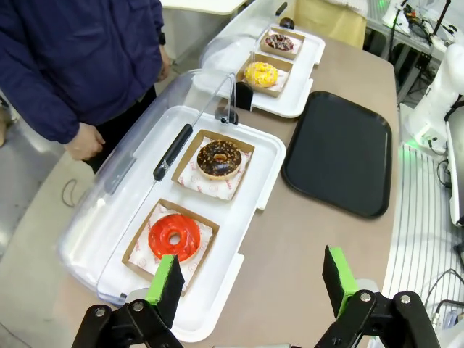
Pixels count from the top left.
Scanning sideways across the image, starting from which edge, right or left, would the black tray at pixel (337, 163) turn up later?
Options: right | left
left
Would the black tray at pixel (337, 163) be left of centre in a horizontally flipped copy of this image?
Options: yes | no
yes
